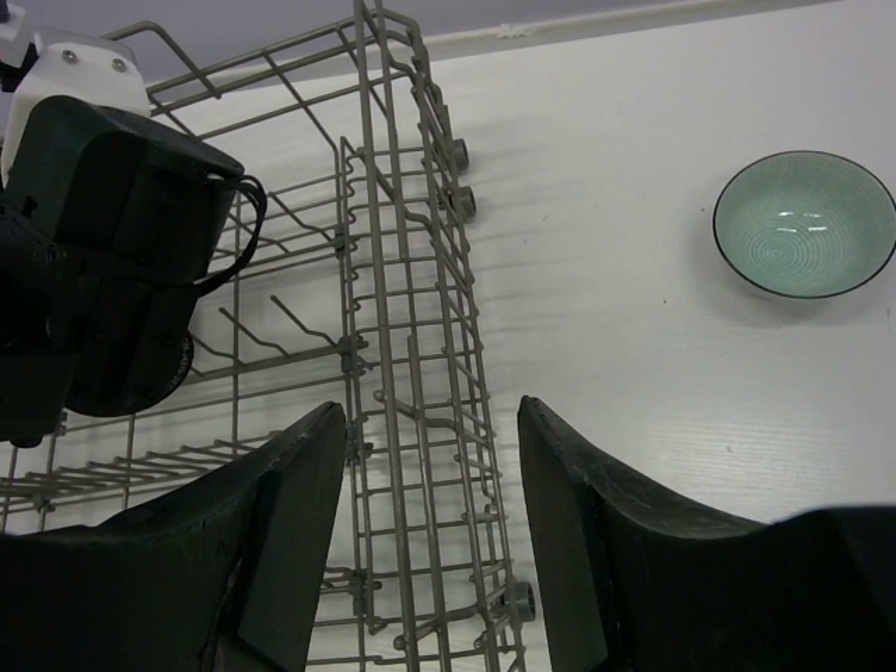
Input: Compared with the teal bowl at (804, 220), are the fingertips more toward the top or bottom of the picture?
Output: Bottom
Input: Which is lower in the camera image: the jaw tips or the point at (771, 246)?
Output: The jaw tips
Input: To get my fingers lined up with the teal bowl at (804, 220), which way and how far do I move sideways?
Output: Right: 26.6 centimetres
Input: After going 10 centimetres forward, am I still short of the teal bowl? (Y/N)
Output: Y
